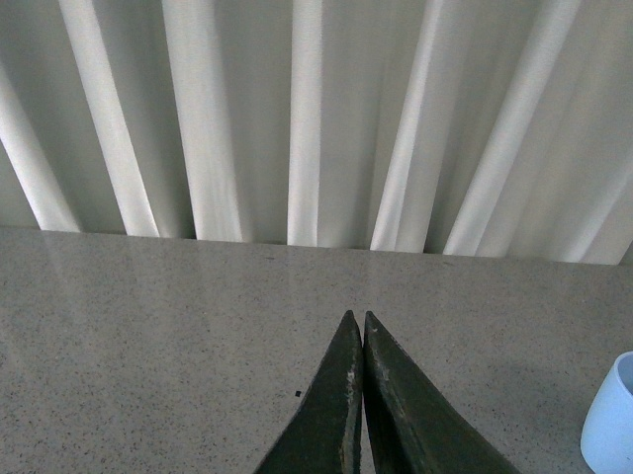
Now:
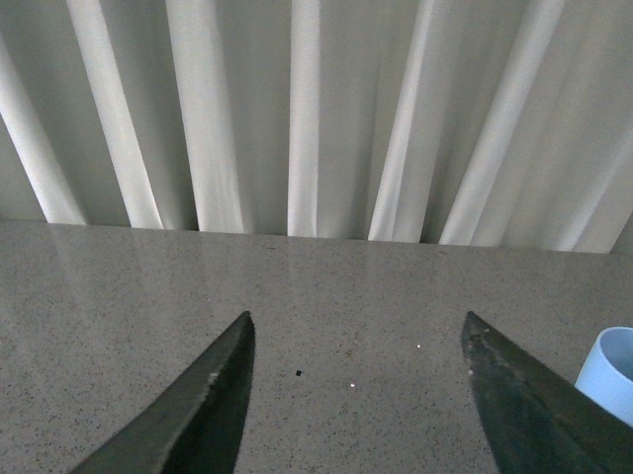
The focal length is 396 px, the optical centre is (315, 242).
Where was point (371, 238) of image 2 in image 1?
[373, 248]
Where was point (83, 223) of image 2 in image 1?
[77, 231]
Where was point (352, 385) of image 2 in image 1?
hidden
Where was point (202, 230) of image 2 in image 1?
[199, 238]
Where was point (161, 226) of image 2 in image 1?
[157, 234]
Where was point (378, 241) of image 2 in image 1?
[380, 251]
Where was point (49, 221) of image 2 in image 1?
[42, 228]
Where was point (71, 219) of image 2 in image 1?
[65, 226]
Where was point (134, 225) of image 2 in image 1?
[129, 233]
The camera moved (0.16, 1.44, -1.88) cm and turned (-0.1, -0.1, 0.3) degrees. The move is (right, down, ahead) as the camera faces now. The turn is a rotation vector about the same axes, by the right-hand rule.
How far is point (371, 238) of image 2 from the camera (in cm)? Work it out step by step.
Match in image 1: (373, 248)
Lens distortion: small
With the camera's turn undone = (373, 248) rotated by (0.1, 0.1, -0.3) degrees = (374, 247)
Disparity in y = 247 - 238 = 9 px, too small to triangulate
Depth by eye ≈ 65.7 cm
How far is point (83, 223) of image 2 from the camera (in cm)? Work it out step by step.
Match in image 1: (77, 231)
Lens distortion: small
With the camera's turn undone = (77, 231) rotated by (0.1, 0.1, -0.3) degrees = (78, 232)
Disparity in y = 232 - 223 = 9 px, too small to triangulate
Depth by eye ≈ 68.6 cm
